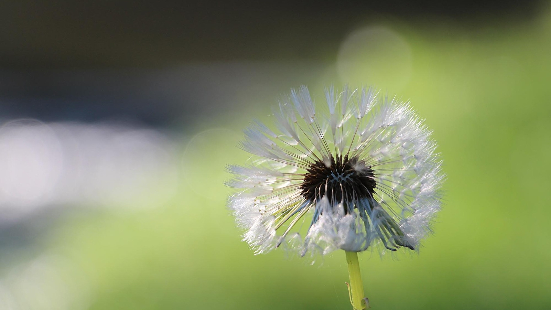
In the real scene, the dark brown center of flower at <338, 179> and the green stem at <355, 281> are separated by 2.2cm, point to point.
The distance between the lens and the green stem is 11.1cm.
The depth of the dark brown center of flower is 12.3cm.
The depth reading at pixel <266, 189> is 13.5cm.
